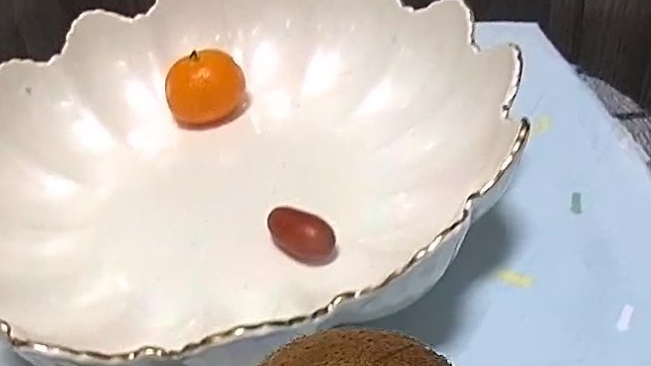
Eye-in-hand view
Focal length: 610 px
**If I crop a thin strip at a time from the right side, which of the small red oblong fruit @ x=302, y=233 or the small orange mandarin @ x=203, y=86 stays in the picture longer?**
the small orange mandarin

**Suppose the small red oblong fruit @ x=302, y=233 gets packed so it sits right over the small orange mandarin @ x=203, y=86. In the photo, does the small red oblong fruit @ x=302, y=233 move left or right?**
left

